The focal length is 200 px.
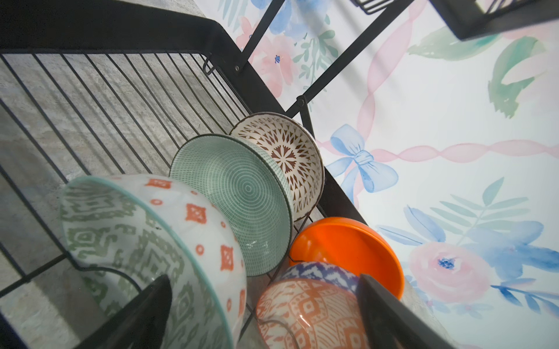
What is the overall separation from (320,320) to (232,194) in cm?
15.3

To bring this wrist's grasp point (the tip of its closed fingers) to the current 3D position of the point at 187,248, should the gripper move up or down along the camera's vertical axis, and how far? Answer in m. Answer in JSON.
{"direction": "up", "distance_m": 0.025}

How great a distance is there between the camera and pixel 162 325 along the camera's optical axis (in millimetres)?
85

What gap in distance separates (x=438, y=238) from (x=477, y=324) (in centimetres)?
20.5

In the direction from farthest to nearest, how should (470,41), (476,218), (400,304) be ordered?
(476,218), (470,41), (400,304)

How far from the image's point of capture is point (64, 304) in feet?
0.418

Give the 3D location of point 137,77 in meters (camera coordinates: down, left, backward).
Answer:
(-0.109, 0.152, -0.234)

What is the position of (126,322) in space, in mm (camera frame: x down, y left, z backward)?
(47, 47, -66)

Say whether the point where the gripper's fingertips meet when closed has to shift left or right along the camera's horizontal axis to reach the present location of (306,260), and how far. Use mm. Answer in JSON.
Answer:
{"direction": "right", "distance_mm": 52}

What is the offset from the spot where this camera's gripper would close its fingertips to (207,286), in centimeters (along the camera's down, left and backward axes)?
(-1.2, 2.0, 2.2)

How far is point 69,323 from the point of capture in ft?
0.412

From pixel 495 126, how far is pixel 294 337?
367 millimetres

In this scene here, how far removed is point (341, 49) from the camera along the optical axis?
317mm

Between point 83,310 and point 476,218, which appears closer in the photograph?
point 83,310

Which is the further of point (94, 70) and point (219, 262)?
point (94, 70)

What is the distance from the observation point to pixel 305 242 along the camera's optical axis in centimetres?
22.6

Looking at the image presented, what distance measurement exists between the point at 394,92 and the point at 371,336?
0.333 m

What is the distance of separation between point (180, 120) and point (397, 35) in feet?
1.056

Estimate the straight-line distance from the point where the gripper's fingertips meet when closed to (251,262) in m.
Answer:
0.075

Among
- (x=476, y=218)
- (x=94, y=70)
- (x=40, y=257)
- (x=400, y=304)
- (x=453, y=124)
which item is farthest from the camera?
(x=476, y=218)

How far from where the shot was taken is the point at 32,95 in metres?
0.165

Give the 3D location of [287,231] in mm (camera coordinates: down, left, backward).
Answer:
(37, -16, -136)

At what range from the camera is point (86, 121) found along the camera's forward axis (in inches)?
7.13

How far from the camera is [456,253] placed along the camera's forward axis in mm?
361

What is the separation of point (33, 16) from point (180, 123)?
12.9 cm

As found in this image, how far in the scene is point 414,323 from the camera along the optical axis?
0.063 m

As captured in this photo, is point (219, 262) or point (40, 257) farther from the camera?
point (40, 257)
